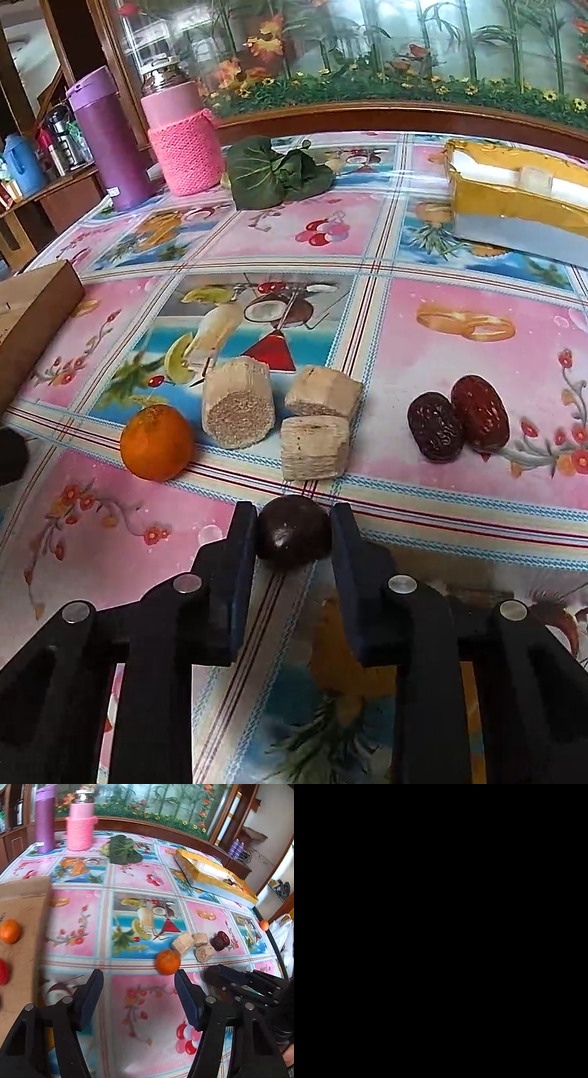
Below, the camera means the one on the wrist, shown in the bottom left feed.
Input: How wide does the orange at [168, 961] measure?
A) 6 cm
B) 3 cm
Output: B
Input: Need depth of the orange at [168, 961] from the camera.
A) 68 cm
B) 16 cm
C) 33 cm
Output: B
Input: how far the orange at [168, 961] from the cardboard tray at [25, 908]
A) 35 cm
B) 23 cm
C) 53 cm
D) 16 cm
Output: B
